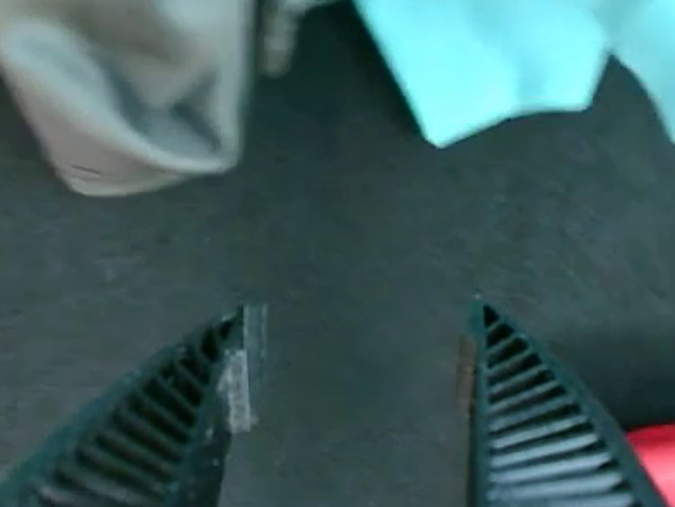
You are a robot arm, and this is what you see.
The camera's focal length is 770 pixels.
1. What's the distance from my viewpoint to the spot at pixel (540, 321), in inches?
8.2
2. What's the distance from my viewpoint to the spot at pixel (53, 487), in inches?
3.6
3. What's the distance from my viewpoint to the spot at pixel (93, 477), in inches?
3.7
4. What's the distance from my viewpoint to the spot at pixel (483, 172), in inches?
8.0
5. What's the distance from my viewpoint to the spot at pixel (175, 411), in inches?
4.3
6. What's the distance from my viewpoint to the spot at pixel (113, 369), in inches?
9.0
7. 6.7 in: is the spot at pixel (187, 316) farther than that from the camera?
Yes
